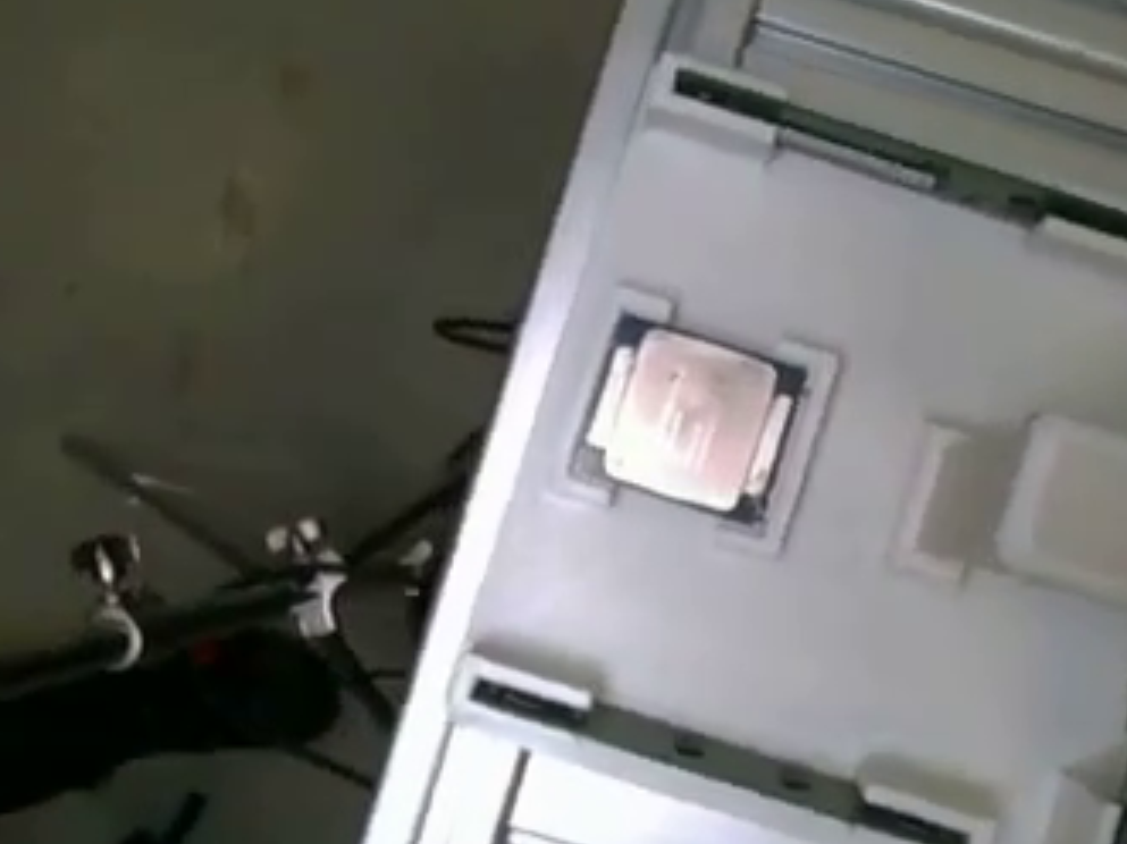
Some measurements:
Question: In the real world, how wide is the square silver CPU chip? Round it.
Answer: 5 cm.

